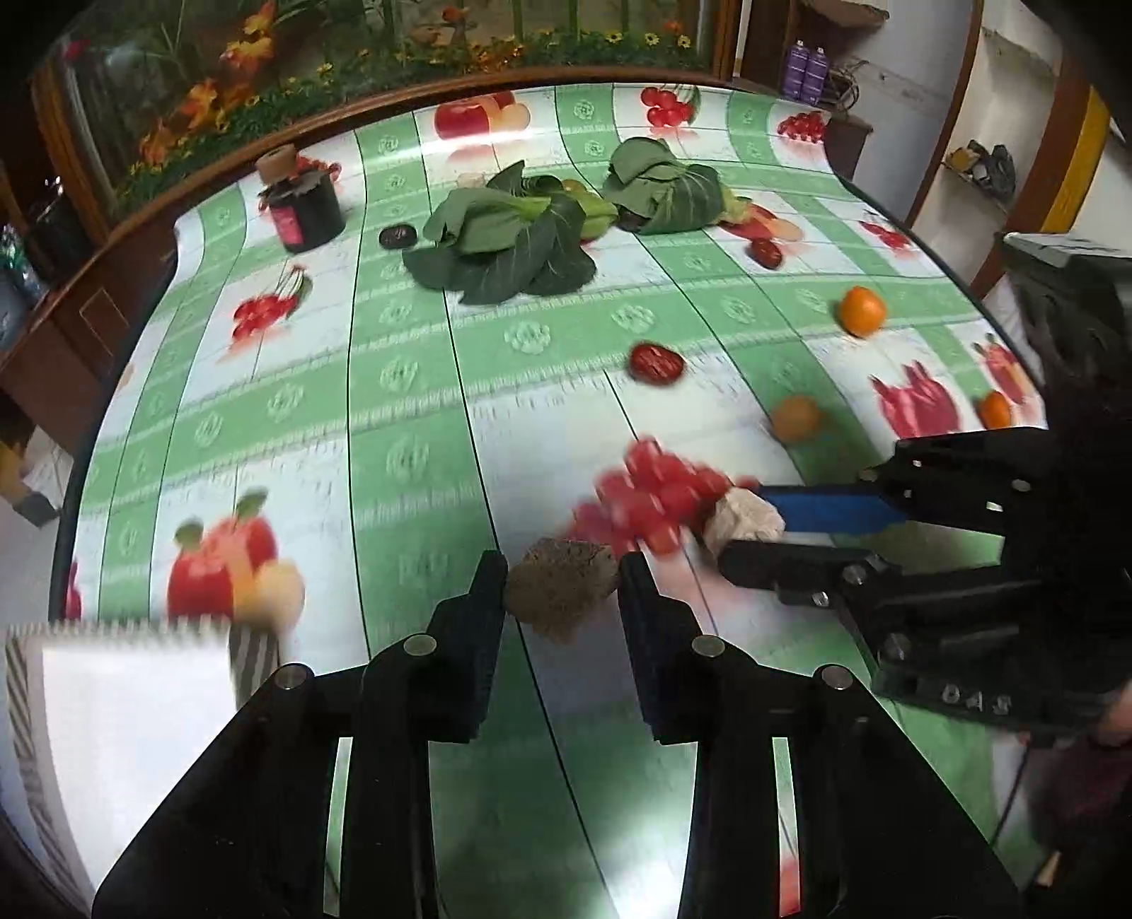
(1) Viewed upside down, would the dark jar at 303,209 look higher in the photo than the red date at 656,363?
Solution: no
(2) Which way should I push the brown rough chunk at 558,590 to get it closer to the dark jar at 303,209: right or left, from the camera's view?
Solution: left
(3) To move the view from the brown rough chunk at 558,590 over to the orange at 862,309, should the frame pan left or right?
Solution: right
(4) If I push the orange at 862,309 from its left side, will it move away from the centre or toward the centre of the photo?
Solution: away from the centre
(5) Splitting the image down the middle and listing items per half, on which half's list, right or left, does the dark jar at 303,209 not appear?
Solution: right
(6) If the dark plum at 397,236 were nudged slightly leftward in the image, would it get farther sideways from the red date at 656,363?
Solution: yes
